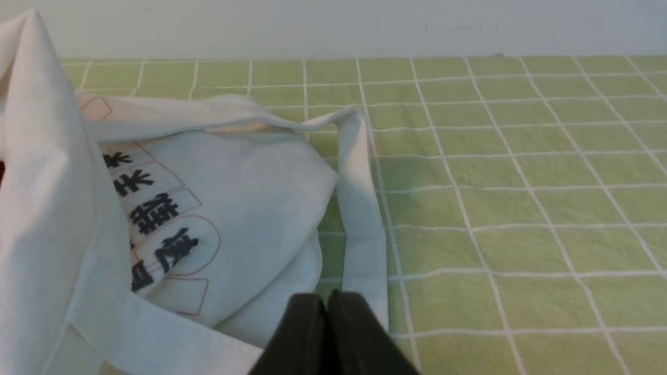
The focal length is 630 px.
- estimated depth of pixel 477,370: 30 cm.
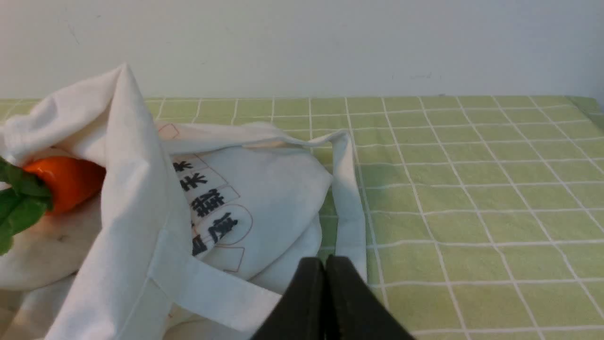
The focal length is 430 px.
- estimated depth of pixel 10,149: 27 cm.
